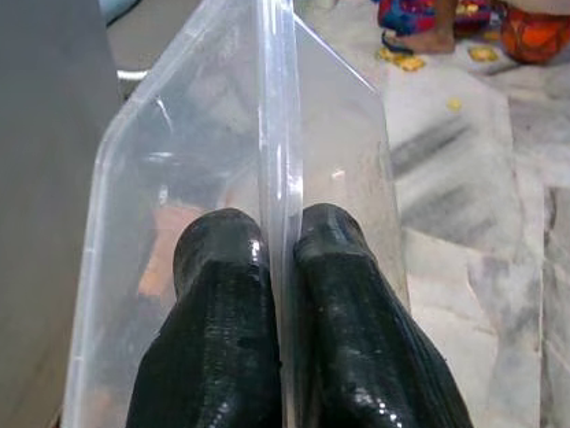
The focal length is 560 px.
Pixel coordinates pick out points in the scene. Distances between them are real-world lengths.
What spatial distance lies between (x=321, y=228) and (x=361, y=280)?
1.9cm

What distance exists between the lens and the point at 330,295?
69mm

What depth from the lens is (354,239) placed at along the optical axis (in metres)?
0.087

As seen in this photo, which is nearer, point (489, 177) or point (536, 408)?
point (536, 408)

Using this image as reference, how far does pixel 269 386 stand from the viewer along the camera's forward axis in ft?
0.202

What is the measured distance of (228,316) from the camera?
0.213 feet

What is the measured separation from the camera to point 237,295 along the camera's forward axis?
2.70 inches

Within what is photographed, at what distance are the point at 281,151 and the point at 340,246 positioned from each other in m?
0.022

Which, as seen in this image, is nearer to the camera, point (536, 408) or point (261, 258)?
point (261, 258)

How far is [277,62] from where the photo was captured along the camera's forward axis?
10.3 centimetres

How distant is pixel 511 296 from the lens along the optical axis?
3.586 ft

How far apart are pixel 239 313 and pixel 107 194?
10.3 centimetres

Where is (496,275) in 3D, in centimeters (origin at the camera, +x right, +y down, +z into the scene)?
(40.6, 11.8, 112.8)

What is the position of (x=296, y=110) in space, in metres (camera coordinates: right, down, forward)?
(0.002, -0.018, 0.099)

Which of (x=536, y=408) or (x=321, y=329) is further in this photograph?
(x=536, y=408)

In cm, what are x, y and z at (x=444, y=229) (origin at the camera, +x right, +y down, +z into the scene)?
(33.0, 3.3, 120.7)

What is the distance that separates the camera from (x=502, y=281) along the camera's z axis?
1116 mm

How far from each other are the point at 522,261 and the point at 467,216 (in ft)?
0.475

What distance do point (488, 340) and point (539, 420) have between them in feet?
0.479

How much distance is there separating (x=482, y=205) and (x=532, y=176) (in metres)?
0.163

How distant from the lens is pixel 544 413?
94.1cm

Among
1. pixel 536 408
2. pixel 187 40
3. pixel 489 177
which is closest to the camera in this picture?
pixel 187 40

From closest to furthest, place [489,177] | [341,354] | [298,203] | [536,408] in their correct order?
[341,354] → [298,203] → [536,408] → [489,177]
